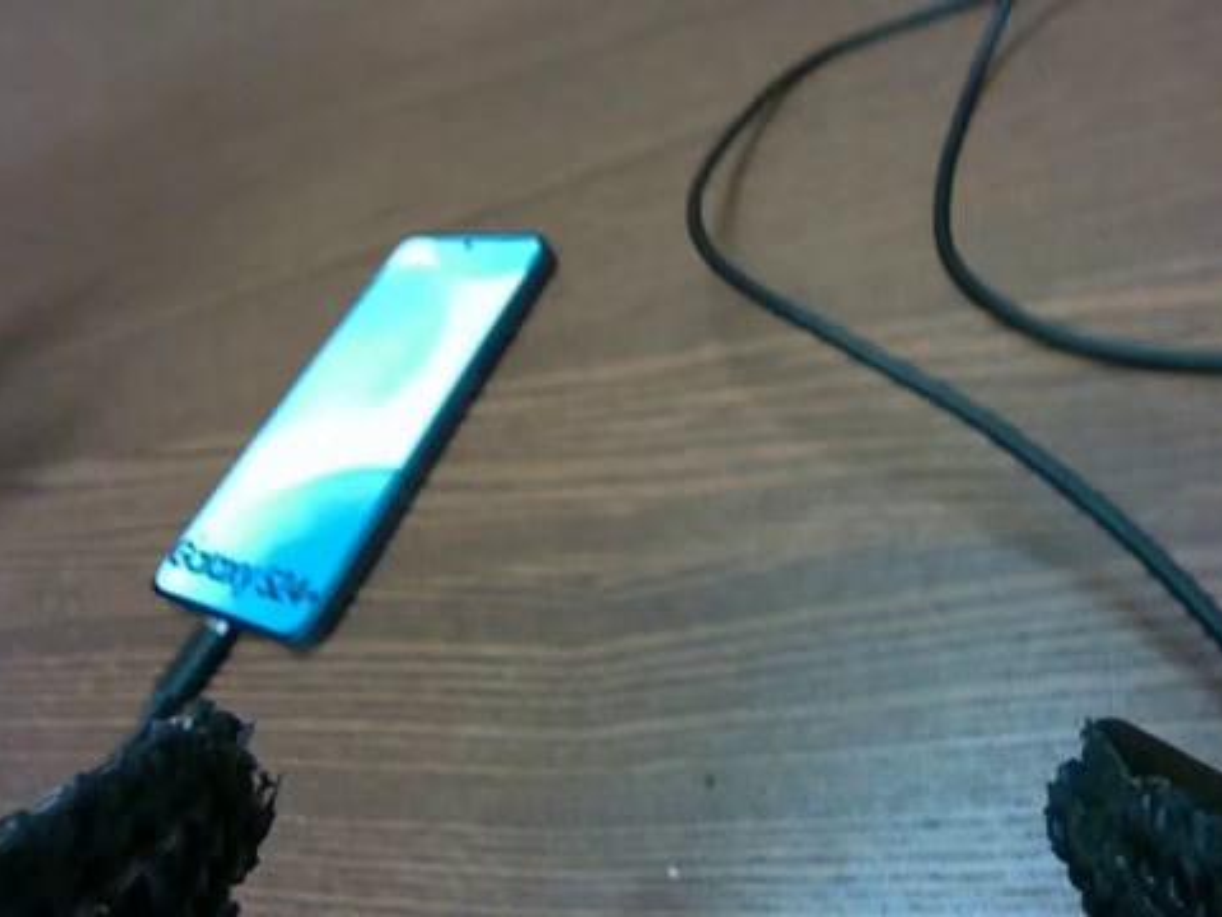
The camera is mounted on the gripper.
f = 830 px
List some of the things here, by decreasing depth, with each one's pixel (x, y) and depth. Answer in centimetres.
1. smartphone: [288, 536]; 24.5 cm
2. black cable: [204, 650]; 23.2 cm

